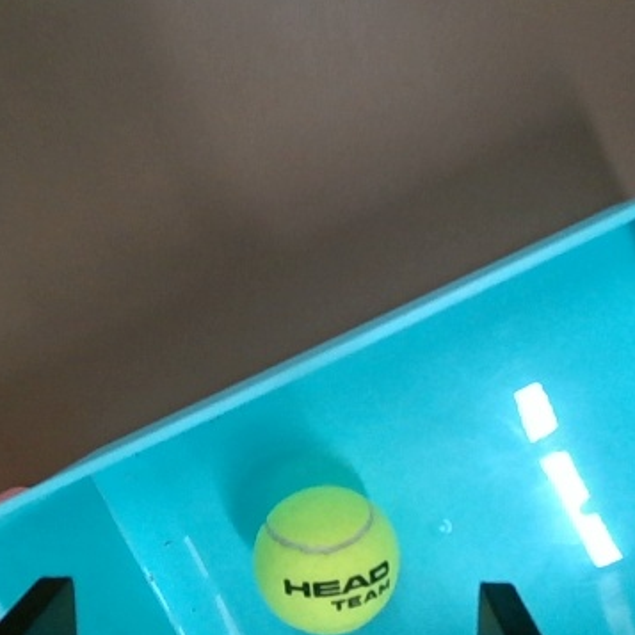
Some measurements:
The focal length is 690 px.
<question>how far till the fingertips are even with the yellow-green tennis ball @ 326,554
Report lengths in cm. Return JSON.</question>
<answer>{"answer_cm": 11.2}</answer>
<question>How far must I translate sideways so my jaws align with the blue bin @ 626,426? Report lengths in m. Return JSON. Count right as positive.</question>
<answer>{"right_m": 0.159}</answer>
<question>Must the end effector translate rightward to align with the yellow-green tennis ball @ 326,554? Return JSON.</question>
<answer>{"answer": true}</answer>
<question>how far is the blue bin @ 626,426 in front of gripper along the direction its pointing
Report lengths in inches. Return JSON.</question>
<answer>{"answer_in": 6.8}</answer>
